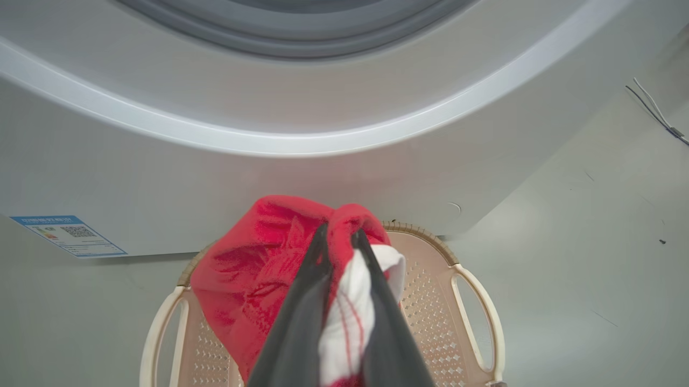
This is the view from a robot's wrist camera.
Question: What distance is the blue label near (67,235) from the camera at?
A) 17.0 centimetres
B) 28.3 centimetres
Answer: B

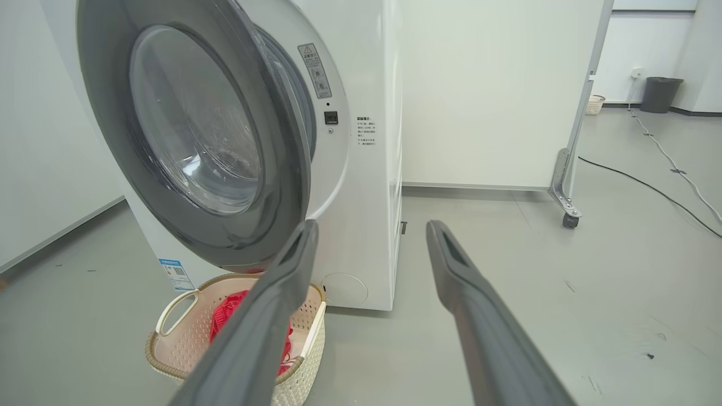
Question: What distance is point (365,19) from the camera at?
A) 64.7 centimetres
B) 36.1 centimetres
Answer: B

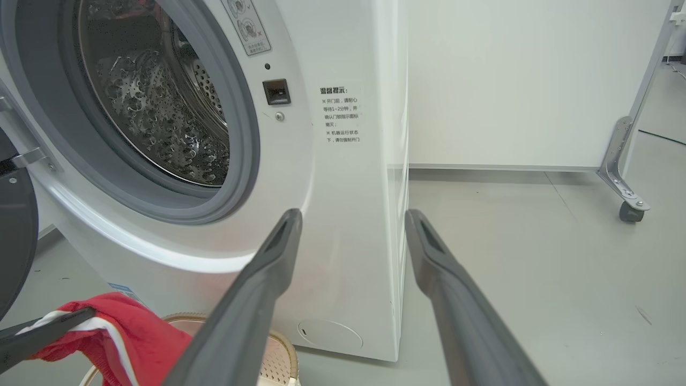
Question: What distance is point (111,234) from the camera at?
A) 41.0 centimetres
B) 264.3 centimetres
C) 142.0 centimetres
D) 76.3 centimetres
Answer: A

